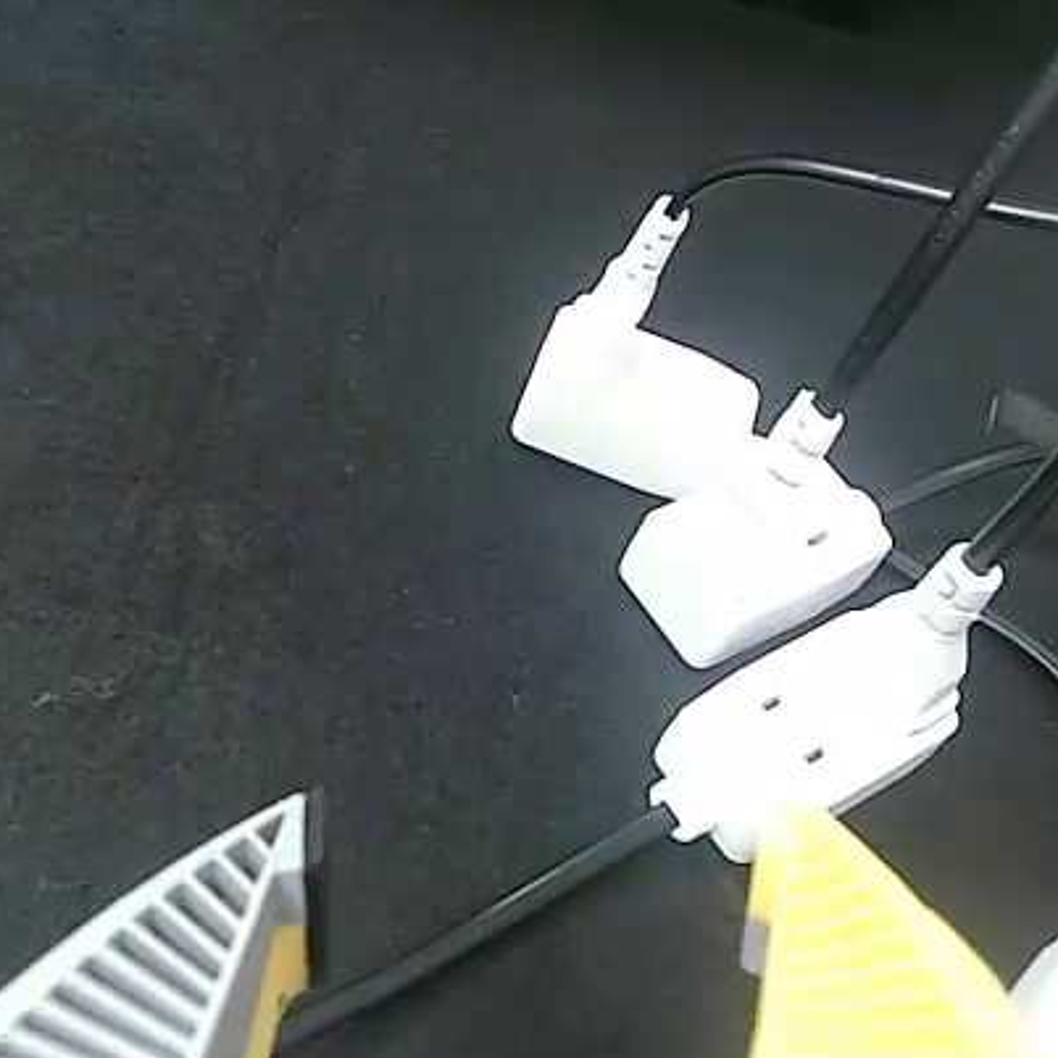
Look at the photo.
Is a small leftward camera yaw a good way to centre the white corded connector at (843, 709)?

no

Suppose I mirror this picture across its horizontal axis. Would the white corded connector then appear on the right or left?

right

